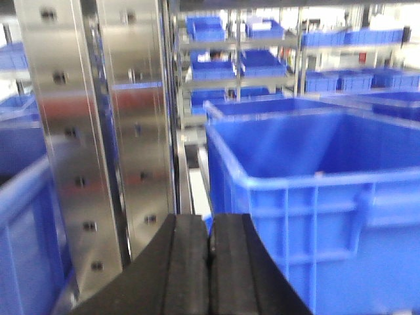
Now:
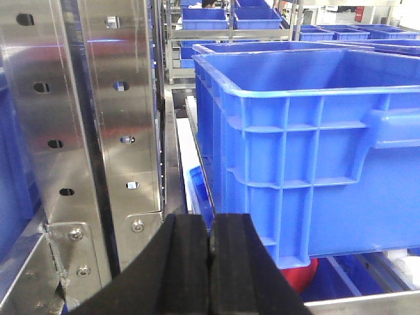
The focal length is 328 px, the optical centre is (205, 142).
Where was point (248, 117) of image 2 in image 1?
[254, 202]
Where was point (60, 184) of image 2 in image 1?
[92, 261]
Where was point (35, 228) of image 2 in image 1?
[67, 298]
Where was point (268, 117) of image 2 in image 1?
[271, 201]
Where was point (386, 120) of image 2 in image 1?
[372, 205]
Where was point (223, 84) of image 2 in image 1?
[232, 172]
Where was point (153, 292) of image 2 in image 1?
on the gripper
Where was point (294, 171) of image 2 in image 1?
[298, 248]
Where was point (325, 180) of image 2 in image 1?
[325, 256]
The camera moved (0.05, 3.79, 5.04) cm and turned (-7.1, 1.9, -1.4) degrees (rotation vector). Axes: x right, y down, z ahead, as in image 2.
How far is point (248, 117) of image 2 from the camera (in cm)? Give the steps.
In image 1: (254, 202)
Lens distortion: small
Corrected for the turn = (254, 202) rotated by (7.1, -1.9, 1.4) degrees = (241, 162)
Parallax in y = 162 - 117 = 45 px
Pixels from centre = 162 - 142 = 20 px
Depth = (focal length × move down - pixels from centre × move ahead) / parallax = (328 × 3.79 - 20 × 5.04) / 45 = (1243.12 - 100.8) / 45 = 1142.32 / 45 = 25.4 cm
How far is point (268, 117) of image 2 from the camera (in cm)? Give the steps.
In image 1: (271, 201)
Lens distortion: small
Corrected for the turn = (271, 201) rotated by (7.1, -1.9, 1.4) degrees = (258, 161)
Parallax in y = 161 - 117 = 44 px
Pixels from centre = 161 - 142 = 19 px
Depth = (focal length × move down - pixels from centre × move ahead) / parallax = (328 × 3.79 - 19 × 5.04) / 44 = (1243.12 - 95.76) / 44 = 1147.36 / 44 = 26.1 cm
